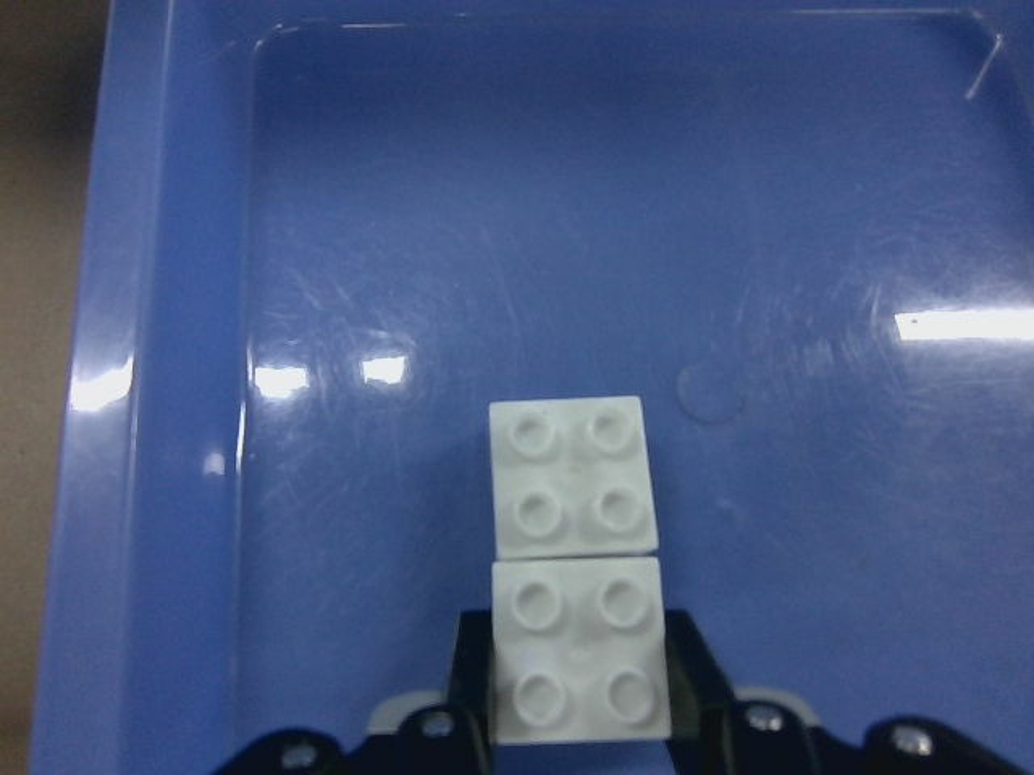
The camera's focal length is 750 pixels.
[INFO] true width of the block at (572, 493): 3.2 cm
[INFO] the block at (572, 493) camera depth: 15.4 cm
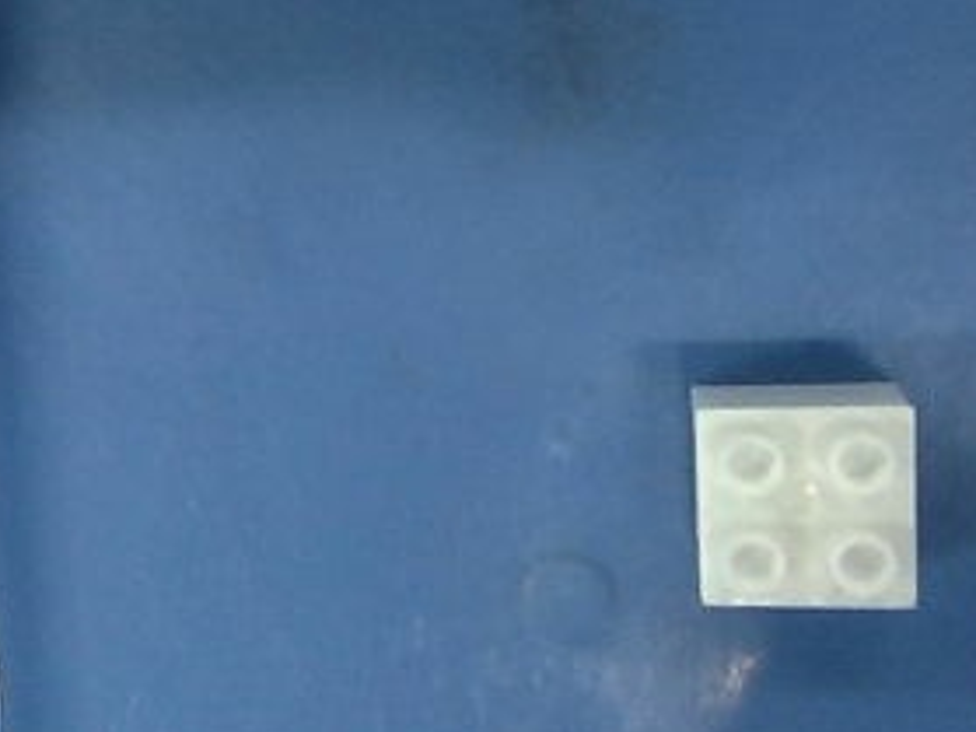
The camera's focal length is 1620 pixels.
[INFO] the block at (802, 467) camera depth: 24.9 cm
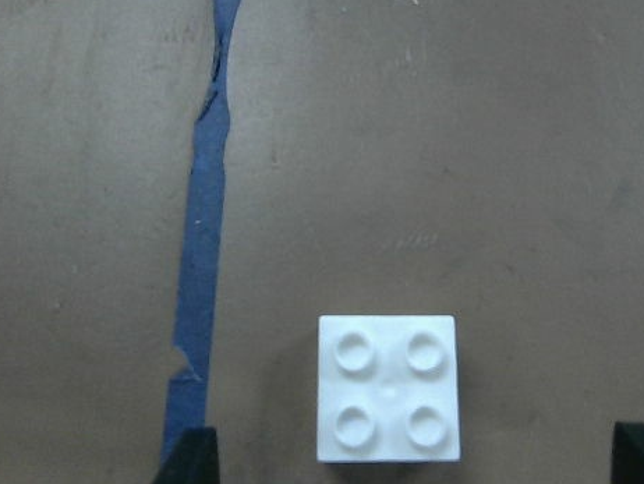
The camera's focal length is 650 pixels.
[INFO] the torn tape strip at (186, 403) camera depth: 16.3 cm
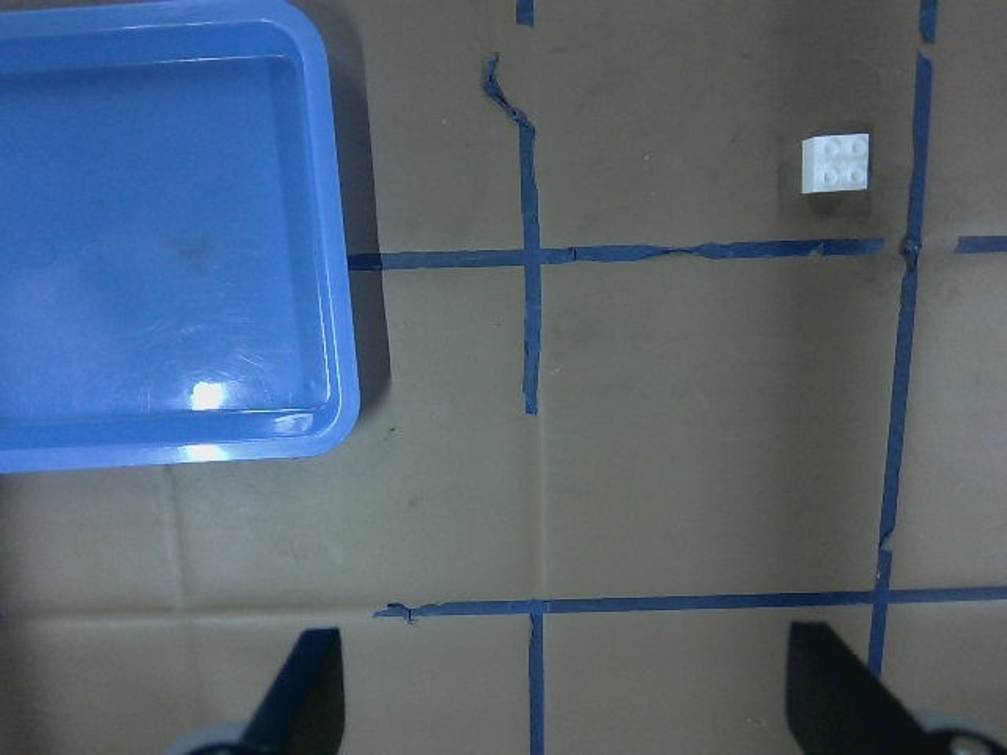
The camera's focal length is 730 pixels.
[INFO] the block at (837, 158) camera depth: 42.6 cm
